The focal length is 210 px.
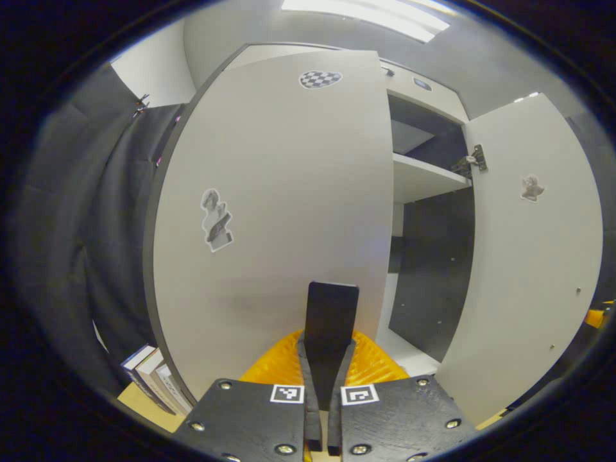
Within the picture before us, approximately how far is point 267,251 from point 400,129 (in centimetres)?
48.0

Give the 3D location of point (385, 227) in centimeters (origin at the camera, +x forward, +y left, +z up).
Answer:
(18.9, -7.6, 0.4)

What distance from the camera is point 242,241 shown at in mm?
170

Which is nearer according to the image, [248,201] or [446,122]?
[248,201]

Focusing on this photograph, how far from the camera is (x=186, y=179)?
0.546 ft

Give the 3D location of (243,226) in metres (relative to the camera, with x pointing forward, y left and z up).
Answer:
(0.171, 0.056, 0.004)

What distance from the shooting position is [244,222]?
171 millimetres

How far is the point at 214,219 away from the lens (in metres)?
0.168

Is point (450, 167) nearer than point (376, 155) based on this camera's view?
No

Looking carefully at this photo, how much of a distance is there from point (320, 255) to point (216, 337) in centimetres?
13.6

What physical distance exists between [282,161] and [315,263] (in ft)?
0.362

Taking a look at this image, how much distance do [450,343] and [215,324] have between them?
45.4cm

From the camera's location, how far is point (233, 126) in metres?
0.177

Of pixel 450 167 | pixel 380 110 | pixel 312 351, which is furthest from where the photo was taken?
pixel 450 167

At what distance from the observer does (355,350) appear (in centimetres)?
10.9

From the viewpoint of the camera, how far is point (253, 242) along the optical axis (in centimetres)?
17.1

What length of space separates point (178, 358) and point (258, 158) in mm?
254

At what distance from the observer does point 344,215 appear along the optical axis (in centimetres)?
18.4

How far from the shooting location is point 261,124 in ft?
0.593

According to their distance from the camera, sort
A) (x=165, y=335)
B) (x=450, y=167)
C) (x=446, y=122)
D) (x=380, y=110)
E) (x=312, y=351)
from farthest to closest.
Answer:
(x=450, y=167), (x=446, y=122), (x=380, y=110), (x=165, y=335), (x=312, y=351)

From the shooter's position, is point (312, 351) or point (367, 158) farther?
point (367, 158)

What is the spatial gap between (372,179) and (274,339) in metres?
0.201

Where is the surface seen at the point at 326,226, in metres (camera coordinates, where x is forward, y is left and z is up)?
(0.181, -0.016, 0.004)
